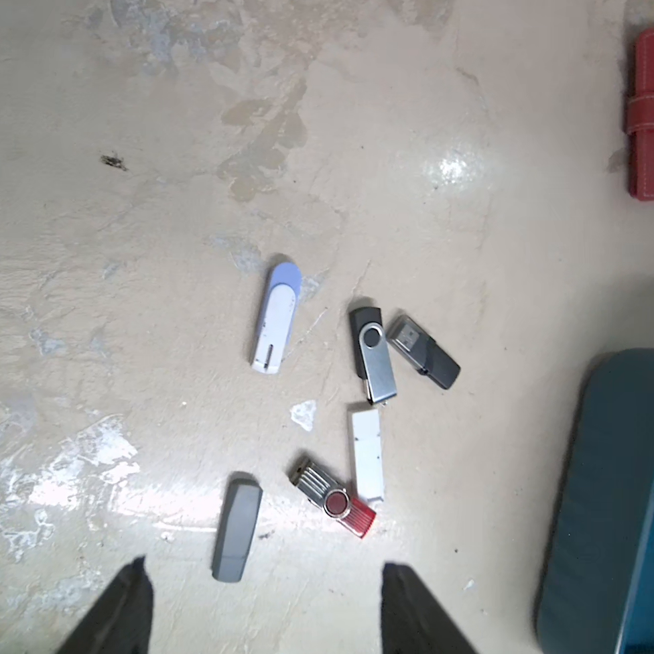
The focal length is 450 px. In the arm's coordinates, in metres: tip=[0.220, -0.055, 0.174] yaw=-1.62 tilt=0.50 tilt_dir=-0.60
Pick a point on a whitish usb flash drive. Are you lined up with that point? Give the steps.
Whitish usb flash drive: at (284, 278)
Going straight down, the gripper lands at: (197, 418)
Error right in the image: about 0.048 m
Error up in the image: about 0.073 m
Image right, in the arm's axes = (cos(yaw), sin(yaw)) = (cos(-1.62), sin(-1.62)) = (-0.049, -0.999)
Image up, in the arm's axes = (-sin(yaw), cos(yaw)) = (0.999, -0.049)
Move = error right * image right + error up * image up = 0.048 * (-0.049, -0.999) + 0.073 * (0.999, -0.049) = (0.071, -0.052) m
Target = tip + move = (0.220, -0.055) + (0.071, -0.052) = (0.291, -0.107) m
Length of the move = sqrt(0.071^2 + (-0.052)^2) = 0.088 m
Lined up (within 0.02 m)? 0.088 >= 0.02, so no
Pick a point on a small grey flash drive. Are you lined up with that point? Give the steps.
Small grey flash drive: at (239, 515)
Going straight down, the gripper lands at: (197, 418)
Error right in the image: about 0.022 m
Error up in the image: about -0.052 m
Image right, in the arm's axes = (cos(yaw), sin(yaw)) = (cos(-1.62), sin(-1.62)) = (-0.049, -0.999)
Image up, in the arm's axes = (-sin(yaw), cos(yaw)) = (0.999, -0.049)
Move = error right * image right + error up * image up = 0.022 * (-0.049, -0.999) + (-0.052) * (0.999, -0.049) = (-0.053, -0.019) m
Target = tip + move = (0.220, -0.055) + (-0.053, -0.019) = (0.167, -0.074) m
Length of the move = sqrt((-0.053)^2 + (-0.019)^2) = 0.056 m
Lined up (within 0.02 m)? 0.056 >= 0.02, so no
